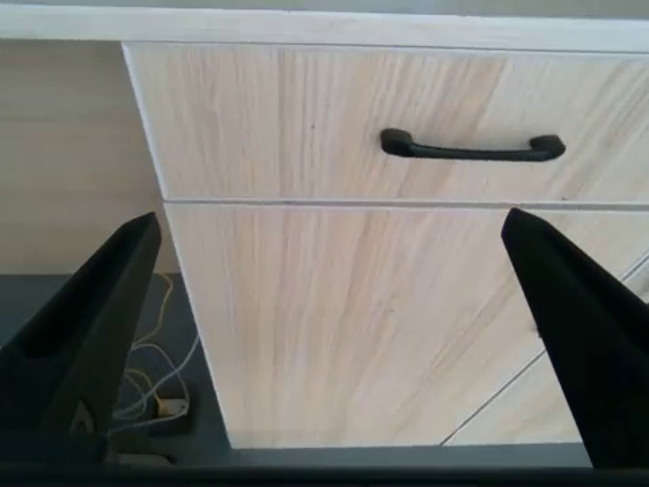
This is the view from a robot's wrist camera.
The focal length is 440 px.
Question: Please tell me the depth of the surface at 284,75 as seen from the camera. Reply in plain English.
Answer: About 26.7 cm from the camera.

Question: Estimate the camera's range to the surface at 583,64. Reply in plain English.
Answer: Roughly 29.4 cm from the viewpoint.

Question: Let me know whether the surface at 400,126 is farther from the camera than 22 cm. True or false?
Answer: true

